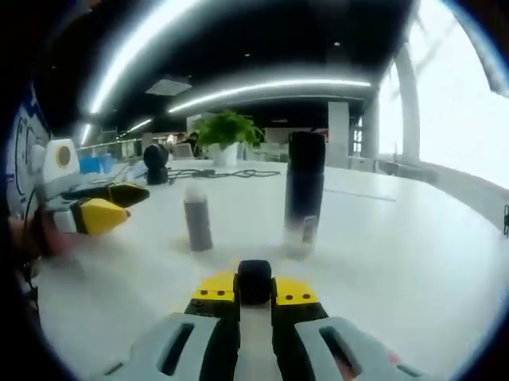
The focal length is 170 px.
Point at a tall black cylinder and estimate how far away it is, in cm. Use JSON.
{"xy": [305, 190], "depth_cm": 14.7}
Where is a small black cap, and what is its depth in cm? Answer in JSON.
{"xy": [254, 278], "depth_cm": 10.3}
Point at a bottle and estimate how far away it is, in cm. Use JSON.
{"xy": [197, 225], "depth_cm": 16.5}
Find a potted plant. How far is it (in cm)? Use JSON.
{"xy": [227, 133], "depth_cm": 76.7}
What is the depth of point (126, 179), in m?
0.43
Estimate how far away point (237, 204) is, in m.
0.33
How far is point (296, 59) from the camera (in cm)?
232.8
